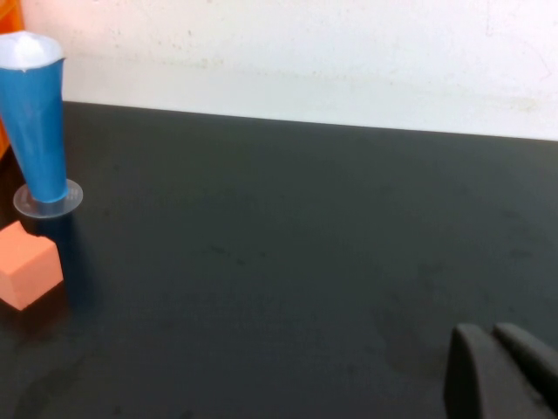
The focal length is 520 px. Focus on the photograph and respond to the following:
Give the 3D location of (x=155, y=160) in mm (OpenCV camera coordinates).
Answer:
(-115, -61, 507)

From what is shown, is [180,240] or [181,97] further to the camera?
[181,97]

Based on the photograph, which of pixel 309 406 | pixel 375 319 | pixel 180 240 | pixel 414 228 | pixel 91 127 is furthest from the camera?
pixel 91 127

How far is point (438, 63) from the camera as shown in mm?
591

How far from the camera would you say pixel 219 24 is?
0.569 meters

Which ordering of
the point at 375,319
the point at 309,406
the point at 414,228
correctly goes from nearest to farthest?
the point at 309,406 < the point at 375,319 < the point at 414,228

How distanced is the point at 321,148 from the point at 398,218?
128 millimetres

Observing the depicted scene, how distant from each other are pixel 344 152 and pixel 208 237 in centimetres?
20.3

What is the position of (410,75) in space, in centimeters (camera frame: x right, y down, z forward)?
(15.5, -16.9, 60.0)

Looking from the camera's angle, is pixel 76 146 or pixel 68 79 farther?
pixel 68 79

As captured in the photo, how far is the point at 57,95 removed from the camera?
0.380 meters

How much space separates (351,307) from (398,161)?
0.223 meters

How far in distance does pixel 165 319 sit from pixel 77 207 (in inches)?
5.64

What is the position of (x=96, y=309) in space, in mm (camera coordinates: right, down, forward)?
(-122, 59, 360)

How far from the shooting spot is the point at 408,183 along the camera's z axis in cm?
52.3

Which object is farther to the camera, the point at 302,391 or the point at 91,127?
the point at 91,127

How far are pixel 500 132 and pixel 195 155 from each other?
374mm

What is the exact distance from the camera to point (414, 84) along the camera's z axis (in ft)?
1.988

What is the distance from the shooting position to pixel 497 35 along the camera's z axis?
572mm

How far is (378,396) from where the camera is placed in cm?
33.2

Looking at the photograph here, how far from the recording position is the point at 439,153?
57.8 centimetres

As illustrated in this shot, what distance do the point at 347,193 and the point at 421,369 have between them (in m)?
0.196

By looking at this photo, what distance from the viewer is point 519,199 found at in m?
0.523
